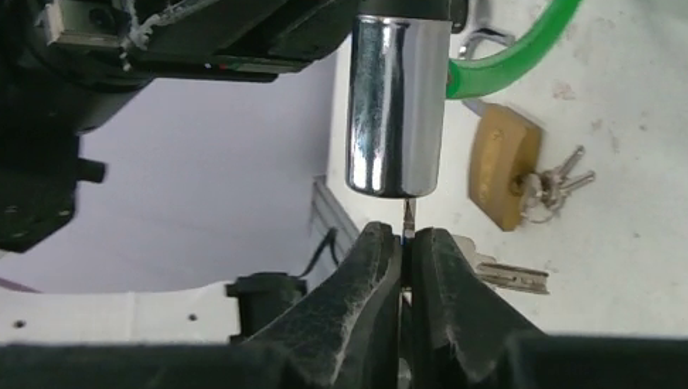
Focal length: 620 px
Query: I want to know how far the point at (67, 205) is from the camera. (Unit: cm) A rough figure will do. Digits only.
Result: 29
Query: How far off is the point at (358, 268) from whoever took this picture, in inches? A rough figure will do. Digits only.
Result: 4
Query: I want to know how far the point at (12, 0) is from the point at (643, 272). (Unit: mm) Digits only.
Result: 277
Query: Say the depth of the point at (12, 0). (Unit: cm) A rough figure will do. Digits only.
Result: 22
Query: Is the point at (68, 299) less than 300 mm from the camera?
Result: no
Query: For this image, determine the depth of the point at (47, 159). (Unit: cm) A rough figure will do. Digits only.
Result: 27
